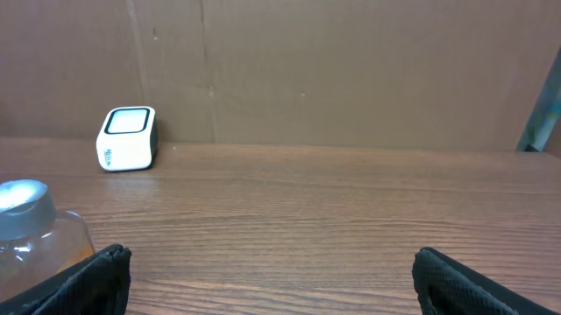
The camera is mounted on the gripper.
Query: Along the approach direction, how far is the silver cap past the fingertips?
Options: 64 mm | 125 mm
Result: 64 mm
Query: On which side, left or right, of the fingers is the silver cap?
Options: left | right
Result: left
